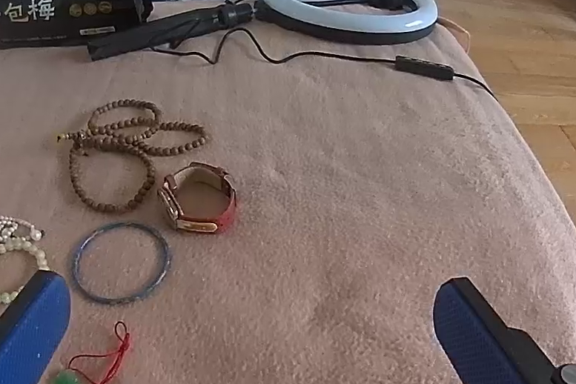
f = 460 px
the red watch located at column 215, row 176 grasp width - 2.3 inches.
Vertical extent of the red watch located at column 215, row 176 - 0.7 inches.
